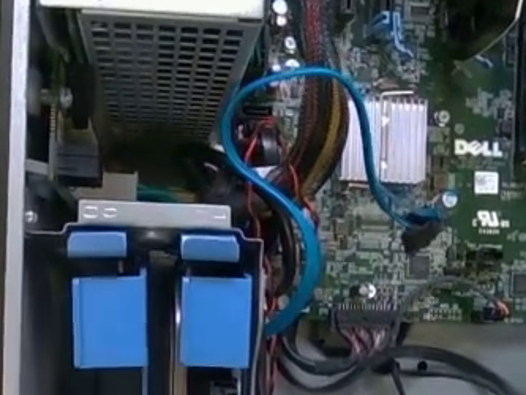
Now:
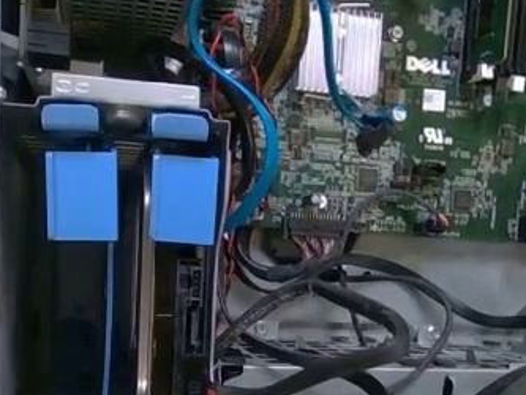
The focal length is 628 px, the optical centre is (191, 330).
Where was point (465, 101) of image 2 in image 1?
[520, 183]
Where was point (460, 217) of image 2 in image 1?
[521, 302]
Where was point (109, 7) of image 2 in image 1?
[145, 115]
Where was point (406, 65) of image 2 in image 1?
[455, 149]
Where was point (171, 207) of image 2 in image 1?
[201, 331]
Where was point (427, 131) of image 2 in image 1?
[481, 215]
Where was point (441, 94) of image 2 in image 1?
[494, 176]
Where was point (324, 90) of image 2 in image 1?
[369, 179]
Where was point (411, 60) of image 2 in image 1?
[460, 144]
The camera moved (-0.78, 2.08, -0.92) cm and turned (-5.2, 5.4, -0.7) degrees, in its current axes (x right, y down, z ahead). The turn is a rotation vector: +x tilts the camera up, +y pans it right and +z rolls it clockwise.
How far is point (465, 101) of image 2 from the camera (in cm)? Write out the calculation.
Match in image 1: (520, 183)
Lens distortion: small
With the camera's turn undone = (520, 183) rotated by (5.2, -5.4, 0.7) degrees = (457, 133)
Shift in y = 133 - 101 = 32 px
Pixels from centre = 133 - 330 = -197 px
Depth = (focal length × move down - pixels from centre × move ahead) / shift = (628 × 2.08 - (-197) × (-0.92)) / 32 = (1306.24 - 181.24) / 32 = 1125 / 32 = 35.2 cm
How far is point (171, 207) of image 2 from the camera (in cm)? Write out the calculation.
Match in image 1: (201, 331)
Lens distortion: small
With the camera's turn undone = (201, 331) rotated by (5.2, -5.4, 0.7) degrees = (142, 273)
Shift in y = 273 - 207 = 66 px
Pixels from centre = 273 - 330 = -57 px
Depth = (focal length × move down - pixels from centre × move ahead) / shift = (628 × 2.08 - (-57) × (-0.92)) / 66 = (1306.24 - 52.44) / 66 = 1253.8 / 66 = 19.0 cm
